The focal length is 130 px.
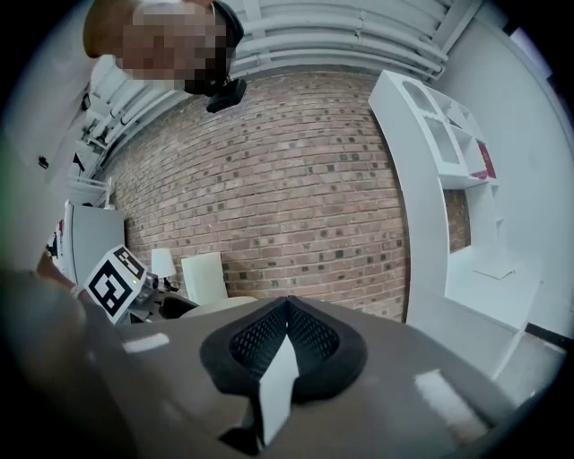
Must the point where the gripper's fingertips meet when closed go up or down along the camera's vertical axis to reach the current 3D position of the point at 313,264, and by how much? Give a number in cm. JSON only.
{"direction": "down", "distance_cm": 13.6}

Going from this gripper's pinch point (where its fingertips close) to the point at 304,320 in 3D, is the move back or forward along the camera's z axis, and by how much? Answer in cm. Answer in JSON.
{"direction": "back", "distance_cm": 2.9}

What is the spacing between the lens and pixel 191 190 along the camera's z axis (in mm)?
763

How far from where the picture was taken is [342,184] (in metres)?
0.677

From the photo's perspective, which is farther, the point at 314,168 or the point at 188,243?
the point at 188,243

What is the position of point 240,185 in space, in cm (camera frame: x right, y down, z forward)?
(-25.7, -24.9, 72.8)

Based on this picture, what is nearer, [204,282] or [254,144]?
[204,282]

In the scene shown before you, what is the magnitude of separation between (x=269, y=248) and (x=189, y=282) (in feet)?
1.355

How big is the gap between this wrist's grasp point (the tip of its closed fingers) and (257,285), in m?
0.672

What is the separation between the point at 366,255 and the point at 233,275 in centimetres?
74.5

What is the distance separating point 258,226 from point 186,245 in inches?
20.09

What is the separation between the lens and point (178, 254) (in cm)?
76.4

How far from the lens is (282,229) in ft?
2.300

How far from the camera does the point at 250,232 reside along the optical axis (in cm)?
71.7

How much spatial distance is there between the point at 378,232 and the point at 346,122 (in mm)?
706

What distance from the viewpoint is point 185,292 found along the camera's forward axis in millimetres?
754

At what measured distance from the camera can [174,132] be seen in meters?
0.810

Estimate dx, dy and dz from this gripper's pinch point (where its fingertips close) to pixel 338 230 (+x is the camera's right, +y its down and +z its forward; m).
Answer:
(0.280, -0.042, 0.567)

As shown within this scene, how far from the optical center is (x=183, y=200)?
2.521 feet

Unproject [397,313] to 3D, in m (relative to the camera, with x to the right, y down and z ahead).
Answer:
(0.708, 0.537, 0.624)

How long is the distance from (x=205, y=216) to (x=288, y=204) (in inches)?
19.78

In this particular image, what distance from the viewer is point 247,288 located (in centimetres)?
71.3

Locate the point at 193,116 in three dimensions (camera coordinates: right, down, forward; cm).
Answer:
(-77.0, -93.1, 79.5)

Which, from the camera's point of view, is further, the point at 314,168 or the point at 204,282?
the point at 314,168

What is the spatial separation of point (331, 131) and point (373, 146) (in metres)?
0.275
